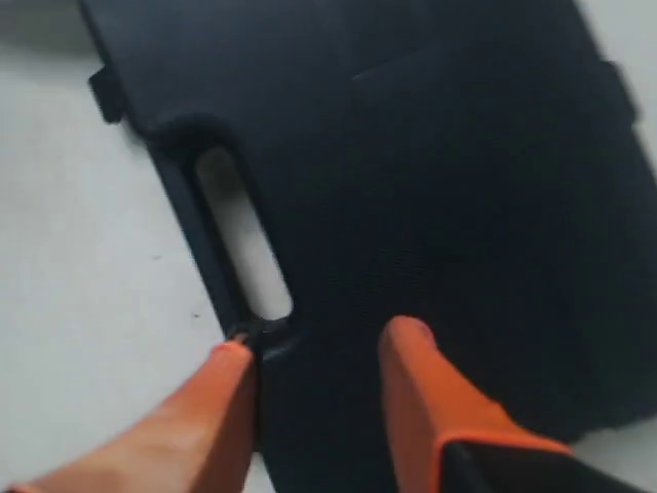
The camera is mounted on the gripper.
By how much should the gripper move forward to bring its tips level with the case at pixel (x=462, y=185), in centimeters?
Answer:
10.5
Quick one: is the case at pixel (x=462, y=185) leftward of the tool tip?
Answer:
No.
